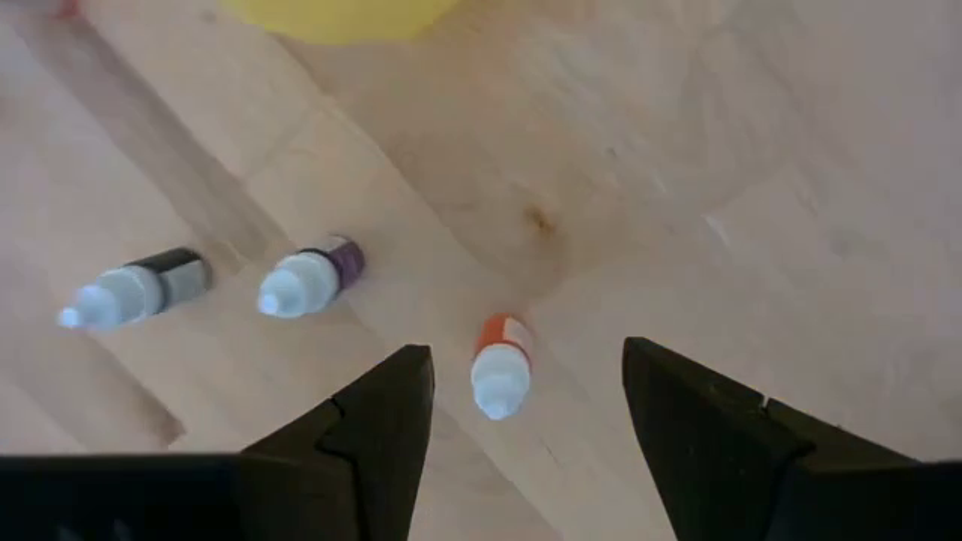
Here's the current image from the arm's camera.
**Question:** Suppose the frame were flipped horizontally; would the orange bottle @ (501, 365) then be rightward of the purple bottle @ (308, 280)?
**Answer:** No.

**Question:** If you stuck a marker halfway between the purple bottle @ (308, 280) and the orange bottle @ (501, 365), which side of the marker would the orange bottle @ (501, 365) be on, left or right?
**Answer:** Right.

